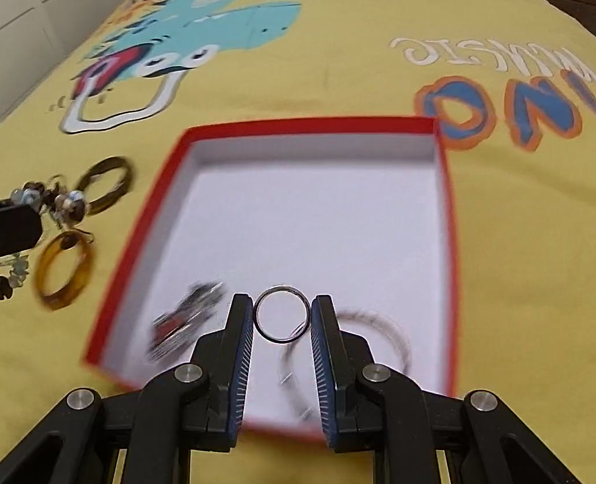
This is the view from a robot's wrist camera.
Q: For my depth test, please say which of the surface at [456, 339] and the surface at [231, 17] is the farther object.
A: The surface at [231, 17]
Q: What's the z-distance of the surface at [9, 358] from the camera?
A: 22.7 cm
Q: What distance is the surface at [219, 259] from the camera at?
A: 24.4 cm
